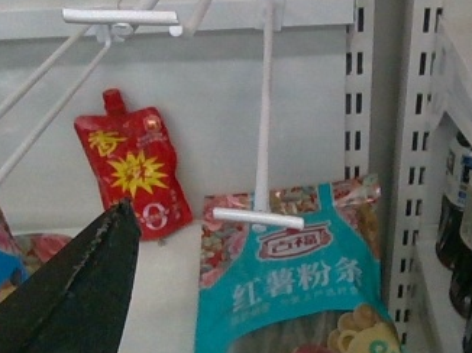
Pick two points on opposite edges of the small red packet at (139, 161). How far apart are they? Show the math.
Physical size ~ 8.7 cm
Edges: (98, 177), (174, 149)
Apparent size = sqrt((174 - 98)**2 + (177 - 149)**2) = 81 px
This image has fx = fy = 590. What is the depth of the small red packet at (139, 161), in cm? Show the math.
Depth = focal length * physical size / apparent size = 590 * 8.7 / 81 = 63.4 cm
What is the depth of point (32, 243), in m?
0.58
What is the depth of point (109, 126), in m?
0.59
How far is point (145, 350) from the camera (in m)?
0.53
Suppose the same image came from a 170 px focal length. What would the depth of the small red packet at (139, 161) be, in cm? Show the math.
Depth = focal length * physical size / apparent size = 170 * 8.7 / 81 = 18.3 cm
